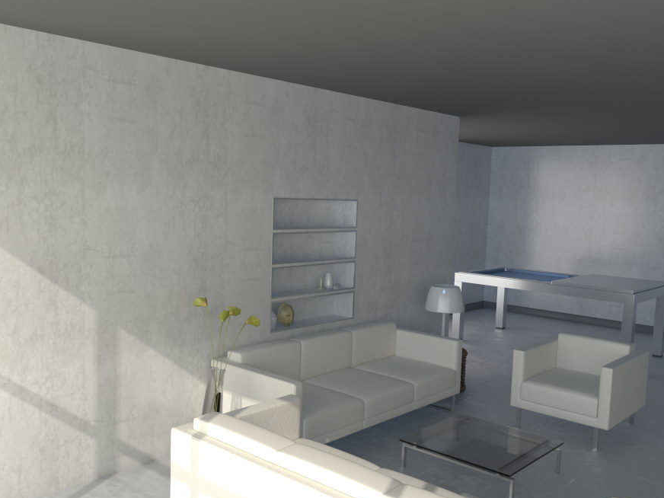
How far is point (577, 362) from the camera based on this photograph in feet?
17.5

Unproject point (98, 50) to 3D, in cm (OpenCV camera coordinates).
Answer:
(-129, -110, 379)

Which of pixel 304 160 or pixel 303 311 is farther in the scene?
pixel 303 311

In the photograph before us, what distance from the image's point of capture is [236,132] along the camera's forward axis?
4554 mm

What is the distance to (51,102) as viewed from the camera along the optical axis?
11.9ft

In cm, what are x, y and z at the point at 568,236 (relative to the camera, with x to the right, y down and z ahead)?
(338, -18, 955)

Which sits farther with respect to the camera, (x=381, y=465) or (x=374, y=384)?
(x=374, y=384)

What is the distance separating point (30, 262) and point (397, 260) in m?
3.24

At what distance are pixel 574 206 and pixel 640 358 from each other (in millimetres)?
4826

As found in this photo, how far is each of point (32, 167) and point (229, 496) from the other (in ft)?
6.51

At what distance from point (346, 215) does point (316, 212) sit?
270 mm

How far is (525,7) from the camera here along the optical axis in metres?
2.72

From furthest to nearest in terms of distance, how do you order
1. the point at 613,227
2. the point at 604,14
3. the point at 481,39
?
the point at 613,227
the point at 481,39
the point at 604,14

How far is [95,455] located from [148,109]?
2063 millimetres

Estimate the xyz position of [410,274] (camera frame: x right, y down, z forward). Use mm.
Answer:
(717, 234, 6173)

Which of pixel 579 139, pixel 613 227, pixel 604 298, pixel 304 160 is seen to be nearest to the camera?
pixel 304 160

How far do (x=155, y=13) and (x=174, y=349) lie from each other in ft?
6.98

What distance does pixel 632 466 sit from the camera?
14.4 feet

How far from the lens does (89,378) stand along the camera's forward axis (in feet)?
12.8

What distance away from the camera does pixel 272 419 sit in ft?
11.8

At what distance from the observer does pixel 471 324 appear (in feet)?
29.9

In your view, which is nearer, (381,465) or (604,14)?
(604,14)

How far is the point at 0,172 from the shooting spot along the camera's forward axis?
11.4 feet
